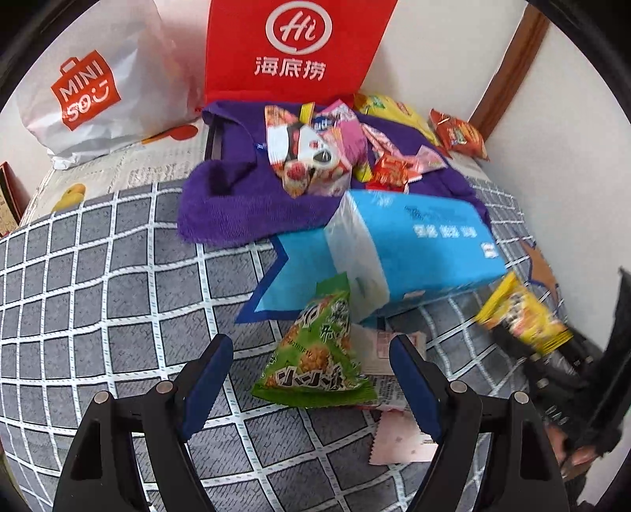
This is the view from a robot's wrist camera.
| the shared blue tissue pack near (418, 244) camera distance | 153 millimetres |
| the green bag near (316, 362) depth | 123 millimetres |
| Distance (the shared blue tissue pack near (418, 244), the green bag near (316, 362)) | 102 millimetres |
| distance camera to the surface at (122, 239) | 159 millimetres |
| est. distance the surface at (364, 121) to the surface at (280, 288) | 303 millimetres |
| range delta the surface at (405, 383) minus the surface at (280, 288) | -90 millimetres |
